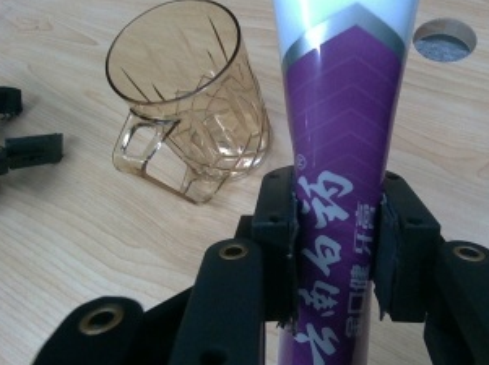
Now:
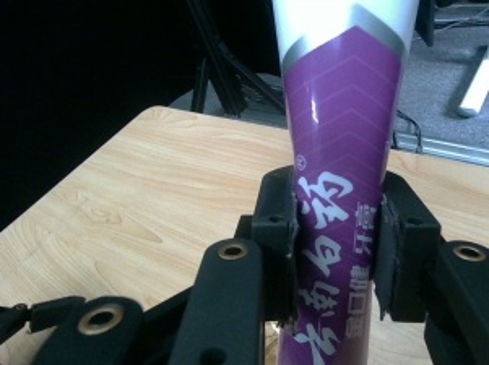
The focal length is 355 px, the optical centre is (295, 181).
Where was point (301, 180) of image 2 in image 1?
moved
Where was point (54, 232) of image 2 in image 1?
out of view
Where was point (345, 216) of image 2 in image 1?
moved
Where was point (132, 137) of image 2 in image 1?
out of view
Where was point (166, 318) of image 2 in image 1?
on the gripper
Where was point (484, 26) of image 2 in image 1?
out of view
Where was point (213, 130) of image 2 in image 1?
out of view
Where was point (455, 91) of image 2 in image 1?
out of view
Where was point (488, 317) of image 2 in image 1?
on the gripper
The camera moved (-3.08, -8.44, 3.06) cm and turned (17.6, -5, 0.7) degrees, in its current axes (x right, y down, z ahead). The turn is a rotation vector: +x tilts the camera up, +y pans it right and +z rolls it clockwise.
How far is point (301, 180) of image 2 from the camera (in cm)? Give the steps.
Same point in image 1: it moved, so can't triangulate
Depth ≈ 8.5 cm
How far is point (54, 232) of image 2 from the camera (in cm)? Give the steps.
Same point in image 1: out of view, so can't triangulate
Depth ≈ 42.1 cm
